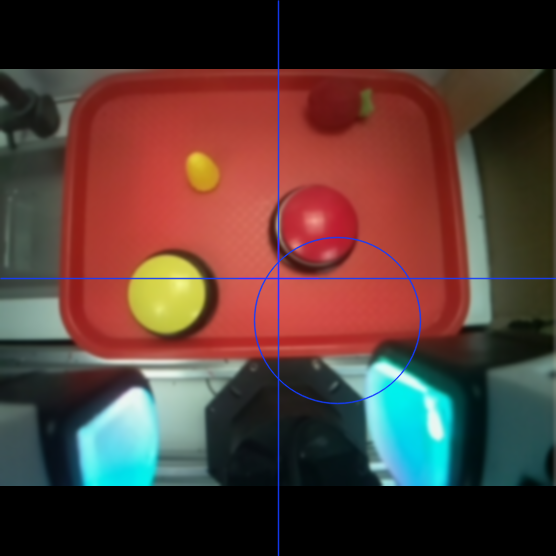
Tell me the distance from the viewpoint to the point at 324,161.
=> About 11.9 inches.
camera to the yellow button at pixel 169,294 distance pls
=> About 9.9 inches.
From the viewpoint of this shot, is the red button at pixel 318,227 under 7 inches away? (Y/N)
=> N.
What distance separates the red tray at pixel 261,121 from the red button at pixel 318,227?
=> Roughly 5.5 inches.
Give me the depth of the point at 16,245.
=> 11.4 inches.
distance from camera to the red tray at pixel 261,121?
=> It's 11.9 inches away.
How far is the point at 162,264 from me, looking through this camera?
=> 10.0 inches, roughly.
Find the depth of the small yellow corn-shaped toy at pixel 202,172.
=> Estimated at 10.5 inches.
